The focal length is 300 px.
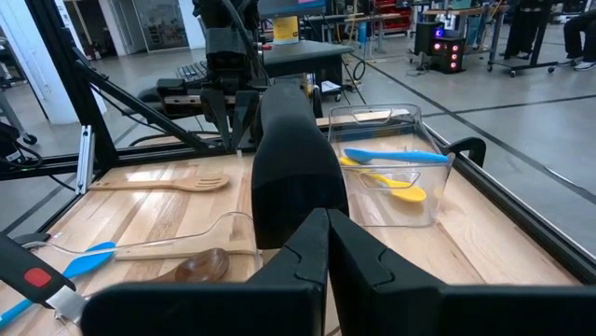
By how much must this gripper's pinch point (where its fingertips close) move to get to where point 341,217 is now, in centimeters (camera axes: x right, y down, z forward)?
(0.3, -0.3, -1.5)

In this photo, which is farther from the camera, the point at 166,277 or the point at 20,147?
the point at 20,147

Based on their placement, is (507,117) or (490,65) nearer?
(507,117)

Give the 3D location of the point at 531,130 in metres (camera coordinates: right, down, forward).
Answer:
(2.024, -0.334, 2.610)

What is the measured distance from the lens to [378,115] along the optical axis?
781 millimetres

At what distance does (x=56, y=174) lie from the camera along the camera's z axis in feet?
2.312

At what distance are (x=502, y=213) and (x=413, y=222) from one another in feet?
0.441

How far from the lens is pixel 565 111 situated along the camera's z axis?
2.875m

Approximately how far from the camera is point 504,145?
242.0 centimetres

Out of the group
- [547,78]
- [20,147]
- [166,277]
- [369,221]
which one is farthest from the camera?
[547,78]

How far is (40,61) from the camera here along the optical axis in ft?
11.054

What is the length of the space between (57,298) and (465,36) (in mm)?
5165

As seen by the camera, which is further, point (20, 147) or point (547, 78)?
point (547, 78)

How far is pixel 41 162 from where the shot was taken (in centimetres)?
72.1

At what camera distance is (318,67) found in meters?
1.071

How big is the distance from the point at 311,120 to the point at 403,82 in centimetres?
454.4

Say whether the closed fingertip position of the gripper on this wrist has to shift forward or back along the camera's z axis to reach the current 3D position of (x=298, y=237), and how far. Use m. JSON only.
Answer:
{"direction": "back", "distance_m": 0.030}

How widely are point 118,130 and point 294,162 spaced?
12.472ft

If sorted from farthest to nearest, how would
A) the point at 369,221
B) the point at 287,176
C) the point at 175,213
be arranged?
1. the point at 175,213
2. the point at 369,221
3. the point at 287,176

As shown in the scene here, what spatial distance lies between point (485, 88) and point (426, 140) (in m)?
3.820

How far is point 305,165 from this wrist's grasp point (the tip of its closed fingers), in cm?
5.2

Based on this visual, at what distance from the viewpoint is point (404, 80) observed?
14.274ft

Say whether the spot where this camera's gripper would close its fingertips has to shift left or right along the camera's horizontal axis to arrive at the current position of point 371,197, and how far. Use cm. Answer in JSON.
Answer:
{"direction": "right", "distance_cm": 9.4}

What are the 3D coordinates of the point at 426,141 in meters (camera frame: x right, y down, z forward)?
(0.272, -0.058, 0.640)

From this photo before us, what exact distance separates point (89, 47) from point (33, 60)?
2151 mm

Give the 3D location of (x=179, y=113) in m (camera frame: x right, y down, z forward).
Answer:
(-0.166, -0.077, 0.422)

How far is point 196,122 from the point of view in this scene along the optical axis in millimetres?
969
